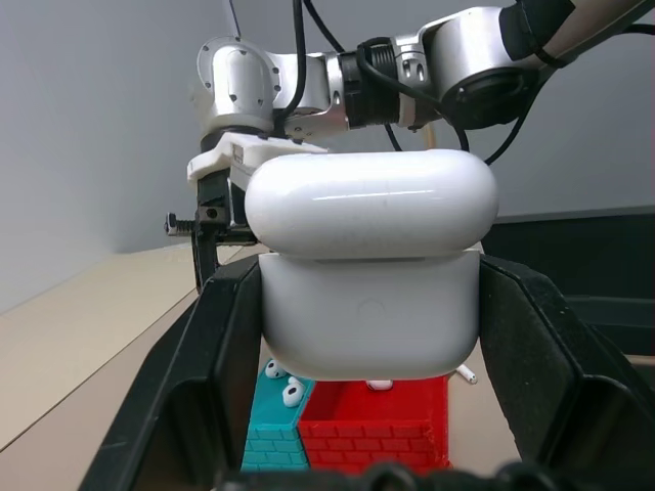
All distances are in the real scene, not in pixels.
(1) Can you estimate how far point (430,394) is from point (431,319)? Reply in plain English.
Solution: The distance separating point (431,319) and point (430,394) is roughly 0.169 meters.
(2) Can you estimate how far point (549,291) is from point (540,431)? Reply in plain English.
Solution: The distance separating point (540,431) and point (549,291) is roughly 0.024 meters.
(3) Can you estimate how far point (584,351) is from point (464,17)? Reply in plain English.
Solution: The distance separating point (464,17) and point (584,351) is roughly 0.277 meters.
(4) Estimate how far from the lens point (549,291) is. Reply in plain English.
Solution: The camera's distance to point (549,291) comes out to 0.073 meters.
(5) Please verify whether the lens is less than 0.4 meters from point (430,394). Reply YES or NO.
Solution: YES
(6) Figure out the depth difference between point (354,450) and the closer point (540,431)
Reply in plain English.
Solution: Seen from the camera, point (354,450) lies further off than point (540,431) by about 0.123 meters.
(7) Need the closer of point (584,351) and point (464,17) to the camera. Reply in plain English.
Solution: Looking at point (584,351) and point (464,17), what sits nearer the lens is point (584,351).
(8) Need depth of point (431,319) from the camera. Reply in plain English.
Solution: Looking through the camera, point (431,319) is about 0.087 meters away.
